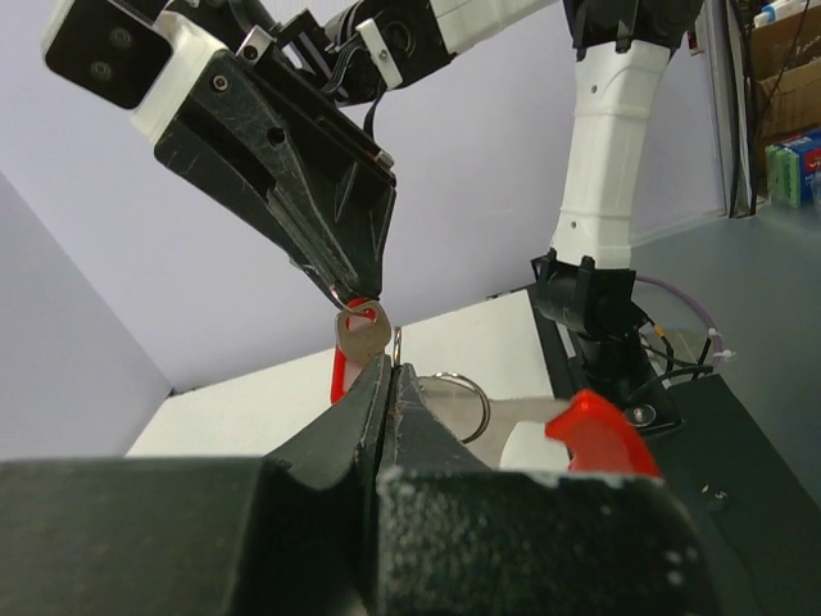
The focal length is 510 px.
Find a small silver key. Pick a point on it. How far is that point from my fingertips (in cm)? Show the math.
Where the fingertips would meet: pixel (390, 372), depth: about 14.9 cm
Small silver key: pixel (361, 343), depth: about 19.6 cm
Ahead = object depth - fingertip depth = 19.6 - 14.9 = 4.7 cm
Right of the fingertips: about -1.3 cm
Down from the fingertips: about -0.6 cm
Total distance = sqrt(ahead^2 + right^2 + down^2) = sqrt(4.7^2 + (-1.3)^2 + (-0.6)^2) = 4.9 cm
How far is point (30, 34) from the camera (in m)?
0.687
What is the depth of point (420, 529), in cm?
3.1
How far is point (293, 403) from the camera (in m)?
0.765
